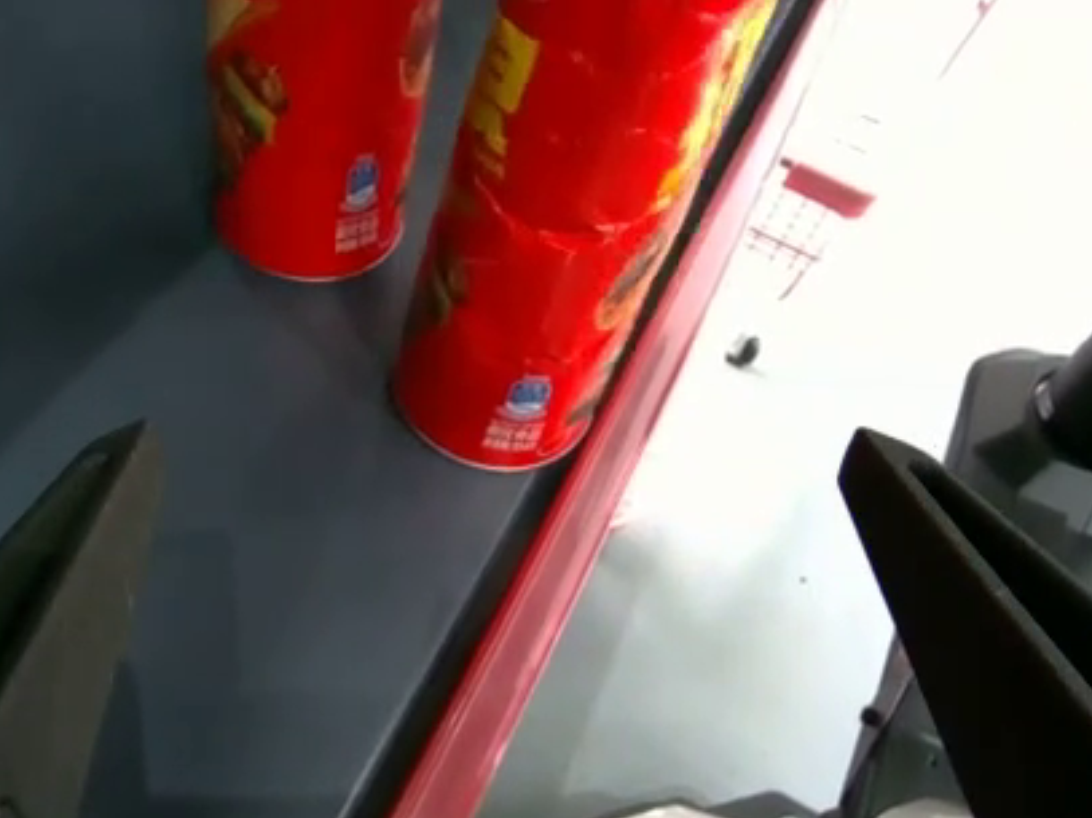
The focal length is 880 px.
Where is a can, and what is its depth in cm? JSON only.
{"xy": [315, 60], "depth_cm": 22.5}
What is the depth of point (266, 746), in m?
0.219
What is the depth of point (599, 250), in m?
0.201
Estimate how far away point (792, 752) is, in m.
1.294
